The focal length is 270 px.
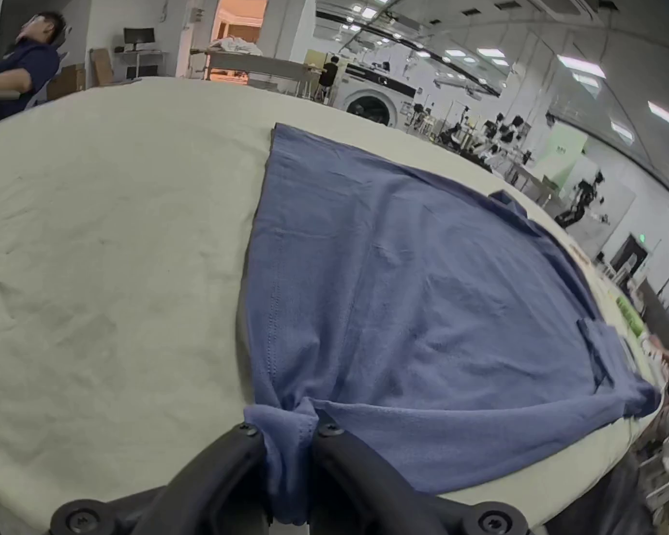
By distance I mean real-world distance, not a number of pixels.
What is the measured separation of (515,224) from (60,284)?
0.646 meters

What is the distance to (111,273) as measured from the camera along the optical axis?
0.116 metres

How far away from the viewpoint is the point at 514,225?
1.567 feet

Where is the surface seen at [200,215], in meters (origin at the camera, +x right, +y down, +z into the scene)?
(-0.093, -0.039, 0.177)

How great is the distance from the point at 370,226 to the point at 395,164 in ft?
0.735

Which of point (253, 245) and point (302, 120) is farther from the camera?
point (302, 120)

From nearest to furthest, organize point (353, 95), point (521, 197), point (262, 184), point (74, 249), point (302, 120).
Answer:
1. point (74, 249)
2. point (262, 184)
3. point (302, 120)
4. point (521, 197)
5. point (353, 95)

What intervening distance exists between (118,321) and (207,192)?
131 mm

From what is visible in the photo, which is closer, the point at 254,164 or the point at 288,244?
the point at 288,244

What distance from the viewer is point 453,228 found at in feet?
1.081

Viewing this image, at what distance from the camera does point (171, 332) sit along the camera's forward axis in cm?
11.2

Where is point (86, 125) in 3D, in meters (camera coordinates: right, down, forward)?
(-0.345, -0.224, 0.250)

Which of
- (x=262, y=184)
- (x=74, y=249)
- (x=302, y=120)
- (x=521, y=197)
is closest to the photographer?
(x=74, y=249)

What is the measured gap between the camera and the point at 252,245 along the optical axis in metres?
0.170

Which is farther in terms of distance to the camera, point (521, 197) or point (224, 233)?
point (521, 197)

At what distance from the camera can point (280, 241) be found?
186mm

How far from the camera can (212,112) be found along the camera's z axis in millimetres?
401

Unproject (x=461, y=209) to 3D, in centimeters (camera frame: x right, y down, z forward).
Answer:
(20.3, -9.3, 40.6)

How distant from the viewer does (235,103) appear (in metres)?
0.520

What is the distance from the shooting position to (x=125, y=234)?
0.449ft

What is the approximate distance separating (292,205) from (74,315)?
179 millimetres

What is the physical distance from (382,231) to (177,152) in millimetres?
224

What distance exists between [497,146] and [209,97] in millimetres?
5527
